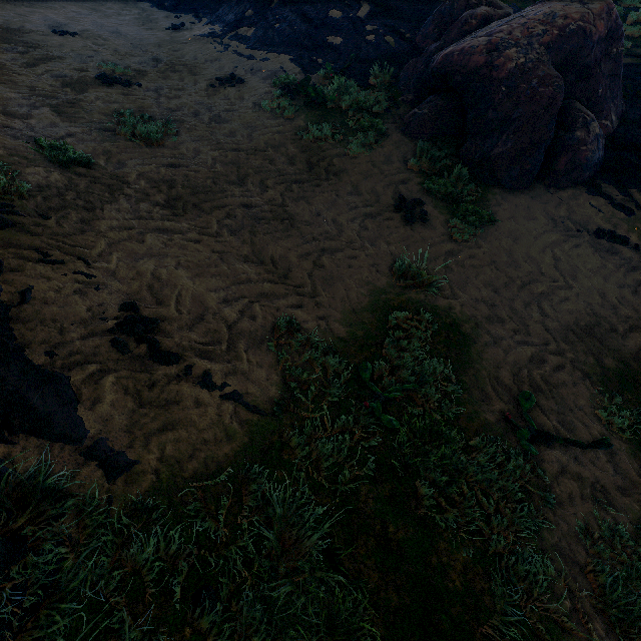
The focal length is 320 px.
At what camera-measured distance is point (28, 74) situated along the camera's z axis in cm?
583

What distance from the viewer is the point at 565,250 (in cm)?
525

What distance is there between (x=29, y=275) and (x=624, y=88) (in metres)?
11.1

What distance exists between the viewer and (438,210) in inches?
219

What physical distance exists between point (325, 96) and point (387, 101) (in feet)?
4.86

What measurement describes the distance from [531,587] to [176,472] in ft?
7.21

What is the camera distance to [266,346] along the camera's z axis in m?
2.72

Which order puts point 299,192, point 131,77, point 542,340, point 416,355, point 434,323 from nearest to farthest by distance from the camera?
point 416,355
point 434,323
point 542,340
point 299,192
point 131,77

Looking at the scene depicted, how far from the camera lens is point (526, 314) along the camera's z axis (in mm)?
4270

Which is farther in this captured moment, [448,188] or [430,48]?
[430,48]

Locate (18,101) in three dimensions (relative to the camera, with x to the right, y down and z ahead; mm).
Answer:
(-4689, -3398, 4977)

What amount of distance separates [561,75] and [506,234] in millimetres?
3548

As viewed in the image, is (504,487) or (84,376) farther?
(504,487)

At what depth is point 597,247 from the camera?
538cm

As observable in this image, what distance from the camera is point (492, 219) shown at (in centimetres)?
547

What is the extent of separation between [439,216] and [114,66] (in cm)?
811

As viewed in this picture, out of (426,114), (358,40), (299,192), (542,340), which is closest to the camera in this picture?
(542,340)

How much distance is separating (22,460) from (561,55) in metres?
8.85

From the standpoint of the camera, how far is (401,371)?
9.99 feet

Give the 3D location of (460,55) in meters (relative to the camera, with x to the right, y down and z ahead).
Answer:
(2.70, -5.11, 6.19)

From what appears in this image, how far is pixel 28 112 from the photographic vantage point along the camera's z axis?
4766 mm

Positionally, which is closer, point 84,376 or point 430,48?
point 84,376

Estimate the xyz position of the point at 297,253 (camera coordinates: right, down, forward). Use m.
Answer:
(-0.29, -0.84, 4.05)
